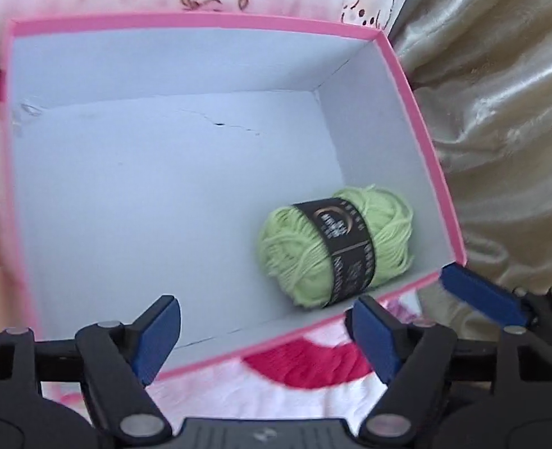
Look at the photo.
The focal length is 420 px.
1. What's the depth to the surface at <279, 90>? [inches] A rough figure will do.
15
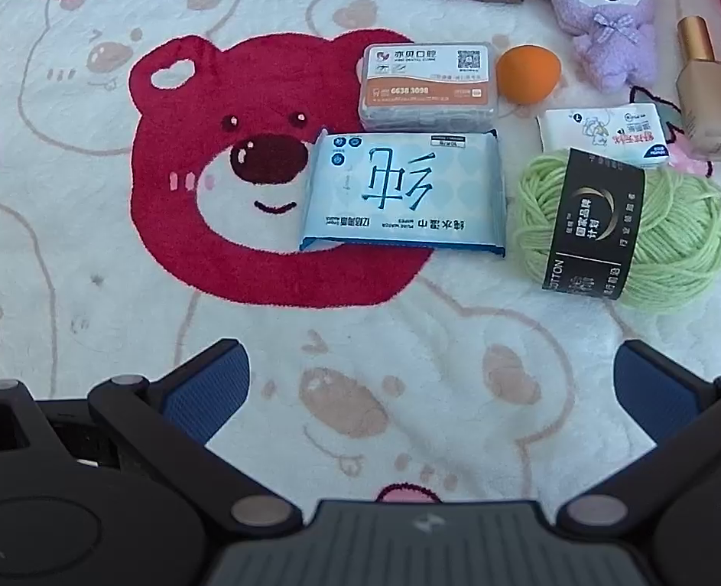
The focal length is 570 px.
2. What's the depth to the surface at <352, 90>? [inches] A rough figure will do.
15
